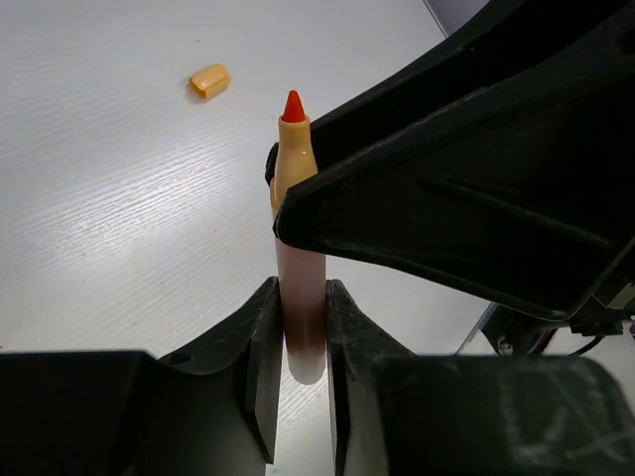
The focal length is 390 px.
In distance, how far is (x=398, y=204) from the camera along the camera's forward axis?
0.288ft

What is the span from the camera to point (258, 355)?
8.0 cm

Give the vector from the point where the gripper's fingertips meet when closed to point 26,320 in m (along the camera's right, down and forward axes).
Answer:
(-0.195, 0.036, 0.112)

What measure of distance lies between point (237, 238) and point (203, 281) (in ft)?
0.170

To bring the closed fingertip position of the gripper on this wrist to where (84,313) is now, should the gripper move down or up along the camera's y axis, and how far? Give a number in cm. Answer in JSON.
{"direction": "down", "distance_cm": 3.5}

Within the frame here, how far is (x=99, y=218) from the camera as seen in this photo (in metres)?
0.304

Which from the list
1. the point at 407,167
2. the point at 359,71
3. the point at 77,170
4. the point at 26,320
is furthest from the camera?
the point at 359,71

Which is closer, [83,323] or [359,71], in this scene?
[83,323]

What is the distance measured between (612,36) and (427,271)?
0.195 ft

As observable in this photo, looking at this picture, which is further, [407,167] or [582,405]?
[407,167]

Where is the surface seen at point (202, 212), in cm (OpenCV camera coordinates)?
(-10.6, -2.8, 35.1)

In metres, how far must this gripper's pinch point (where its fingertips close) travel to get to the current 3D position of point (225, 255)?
0.217

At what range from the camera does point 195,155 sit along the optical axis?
0.362 m

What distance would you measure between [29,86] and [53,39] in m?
0.052

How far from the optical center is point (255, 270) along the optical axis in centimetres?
36.2

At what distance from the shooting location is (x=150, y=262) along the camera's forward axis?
31.5 centimetres

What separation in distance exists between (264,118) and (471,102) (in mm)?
363

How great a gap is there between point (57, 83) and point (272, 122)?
0.195 m

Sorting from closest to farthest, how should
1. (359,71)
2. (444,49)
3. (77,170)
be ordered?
1. (444,49)
2. (77,170)
3. (359,71)

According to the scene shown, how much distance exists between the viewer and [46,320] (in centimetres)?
26.7

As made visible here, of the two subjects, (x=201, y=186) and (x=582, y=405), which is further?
(x=201, y=186)

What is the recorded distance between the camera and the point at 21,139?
0.952 feet

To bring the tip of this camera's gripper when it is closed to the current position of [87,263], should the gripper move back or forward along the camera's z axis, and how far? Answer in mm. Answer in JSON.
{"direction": "forward", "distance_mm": 141}

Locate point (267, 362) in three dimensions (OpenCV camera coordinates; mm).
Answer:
(-10, 22, 71)

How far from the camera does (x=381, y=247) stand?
3.69 inches

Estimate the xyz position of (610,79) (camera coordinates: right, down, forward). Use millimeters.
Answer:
(53, -30, 71)
